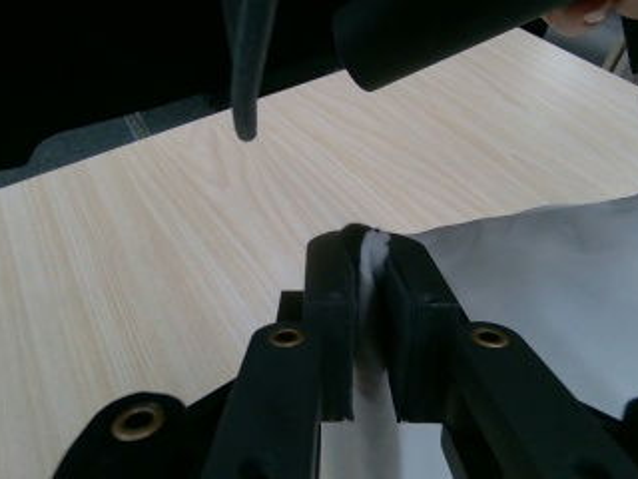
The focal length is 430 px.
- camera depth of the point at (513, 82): 379 mm
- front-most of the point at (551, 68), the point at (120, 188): The point at (120, 188)
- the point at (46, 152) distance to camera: 1118 mm
